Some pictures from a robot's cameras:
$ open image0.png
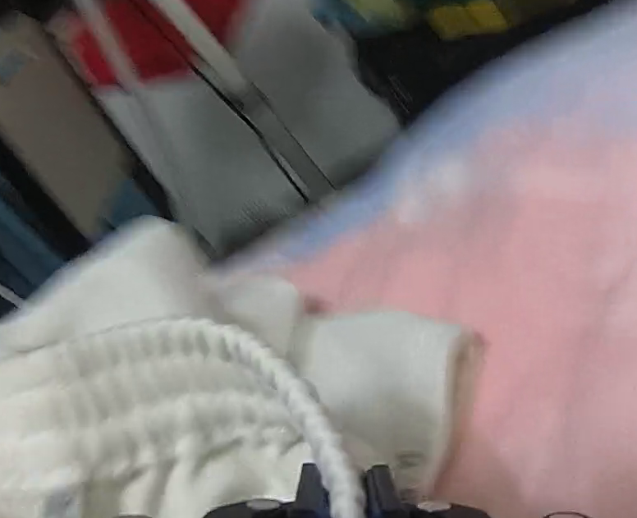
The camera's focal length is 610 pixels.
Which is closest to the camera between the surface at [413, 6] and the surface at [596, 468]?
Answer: The surface at [596, 468].
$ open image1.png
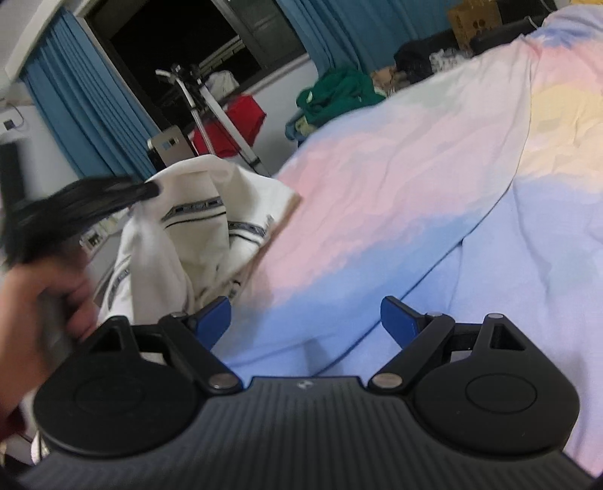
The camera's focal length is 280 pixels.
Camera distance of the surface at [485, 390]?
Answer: 0.047 m.
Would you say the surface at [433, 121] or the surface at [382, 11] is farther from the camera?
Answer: The surface at [382, 11].
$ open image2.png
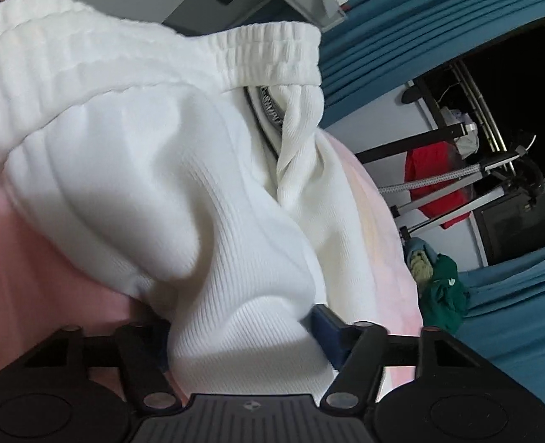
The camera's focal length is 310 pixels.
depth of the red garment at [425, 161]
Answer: 1.113 m.
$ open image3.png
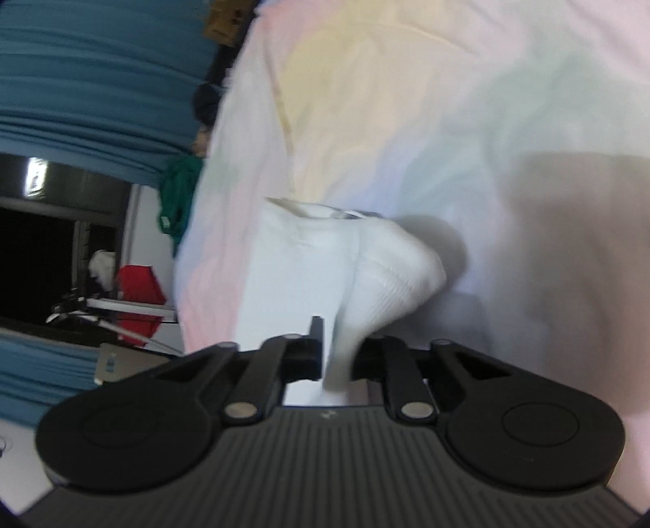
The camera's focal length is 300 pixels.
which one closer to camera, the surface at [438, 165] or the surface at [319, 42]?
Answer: The surface at [438, 165].
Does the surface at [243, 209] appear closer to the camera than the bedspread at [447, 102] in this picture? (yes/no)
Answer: No.
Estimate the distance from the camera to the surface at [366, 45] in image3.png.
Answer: 0.242 m.
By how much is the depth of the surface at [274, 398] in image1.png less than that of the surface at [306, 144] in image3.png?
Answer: 0.250 m.
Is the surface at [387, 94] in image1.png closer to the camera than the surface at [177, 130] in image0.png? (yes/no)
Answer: Yes.
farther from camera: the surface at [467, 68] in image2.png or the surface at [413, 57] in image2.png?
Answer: The surface at [467, 68] in image2.png.
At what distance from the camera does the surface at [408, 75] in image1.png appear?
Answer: 1.115 m.
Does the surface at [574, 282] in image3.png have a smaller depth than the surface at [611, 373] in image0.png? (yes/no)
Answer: Yes.
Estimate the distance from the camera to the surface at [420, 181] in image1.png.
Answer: 0.328 m.
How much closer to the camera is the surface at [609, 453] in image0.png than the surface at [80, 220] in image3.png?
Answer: 1.162 m.
